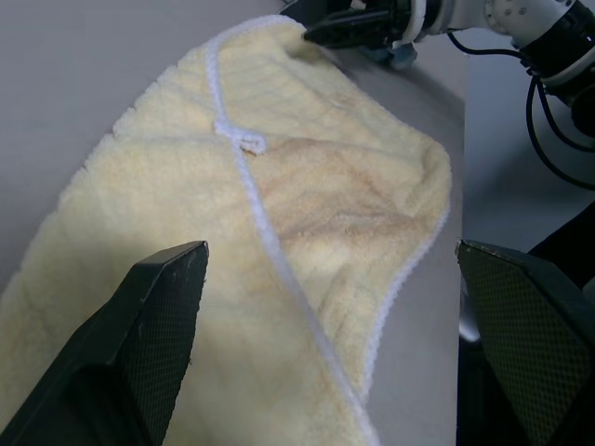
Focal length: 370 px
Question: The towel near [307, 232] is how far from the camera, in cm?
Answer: 19.6 centimeters

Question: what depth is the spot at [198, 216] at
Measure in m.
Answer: 0.162 meters

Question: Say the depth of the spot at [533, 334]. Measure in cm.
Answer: 6.9 centimeters

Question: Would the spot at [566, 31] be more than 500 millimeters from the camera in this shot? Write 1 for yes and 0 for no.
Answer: 0

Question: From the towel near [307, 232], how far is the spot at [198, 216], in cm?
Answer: 6.0 centimeters

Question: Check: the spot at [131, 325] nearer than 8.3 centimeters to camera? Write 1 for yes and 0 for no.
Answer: 1

